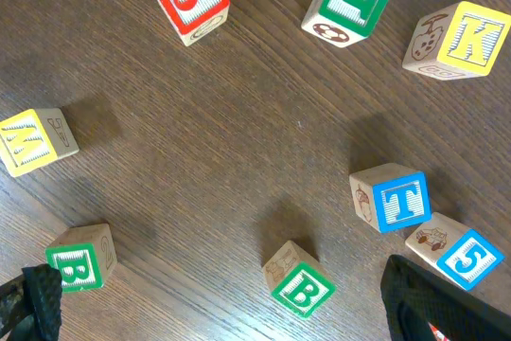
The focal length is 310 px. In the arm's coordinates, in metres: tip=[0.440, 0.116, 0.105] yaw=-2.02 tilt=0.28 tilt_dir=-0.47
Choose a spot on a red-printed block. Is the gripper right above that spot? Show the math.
Red-printed block: at (196, 15)
Going straight down, the gripper lands at: (210, 191)
Offset right in the image ≈ -0.007 m
Offset up in the image ≈ 0.100 m
Image right, in the arm's axes = (cos(yaw), sin(yaw)) = (cos(-2.02), sin(-2.02)) = (-0.434, -0.901)
Image up, in the arm's axes = (-sin(yaw), cos(yaw)) = (0.901, -0.434)
Move = offset right × image right + offset up × image up = -0.007 × (-0.434, -0.901) + 0.100 × (0.901, -0.434) = (0.093, -0.037) m
New position = tip + move = (0.440, 0.116) + (0.093, -0.037) = (0.533, 0.079) m
Distance to move = √(0.093² + (-0.037)²) = 0.100 m
Lined up (within 0.02 m)? 0.100 ≥ 0.02, so no
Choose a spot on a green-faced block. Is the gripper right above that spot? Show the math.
Green-faced block: at (80, 254)
Going straight down, the gripper lands at: (210, 191)
Offset right in the image ≈ -0.076 m
Offset up in the image ≈ -0.031 m
Image right, in the arm's axes = (cos(yaw), sin(yaw)) = (cos(-2.02), sin(-2.02)) = (-0.434, -0.901)
Image up, in the arm's axes = (-sin(yaw), cos(yaw)) = (0.901, -0.434)
Move = offset right × image right + offset up × image up = -0.076 × (-0.434, -0.901) + (-0.031) × (0.901, -0.434) = (0.005, 0.082) m
New position = tip + move = (0.440, 0.116) + (0.005, 0.082) = (0.445, 0.198) m
Distance to move = √(0.005² + 0.082²) = 0.082 m
Lined up (within 0.02 m)? 0.082 ≥ 0.02, so no
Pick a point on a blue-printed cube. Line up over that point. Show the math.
Blue-printed cube: at (389, 190)
Going straight down, the gripper lands at: (210, 191)
Offset right in the image ≈ 0.103 m
Offset up in the image ≈ 0.008 m
Image right, in the arm's axes = (cos(yaw), sin(yaw)) = (cos(-2.02), sin(-2.02)) = (-0.434, -0.901)
Image up, in the arm's axes = (-sin(yaw), cos(yaw)) = (0.901, -0.434)
Move = offset right × image right + offset up × image up = 0.103 × (-0.434, -0.901) + 0.008 × (0.901, -0.434) = (-0.037, -0.096) m
New position = tip + move = (0.440, 0.116) + (-0.037, -0.096) = (0.403, 0.020) m
Distance to move = √((-0.037)² + (-0.096)²) = 0.103 m
Already lined up (within 0.02 m)? 0.103 ≥ 0.02, so no
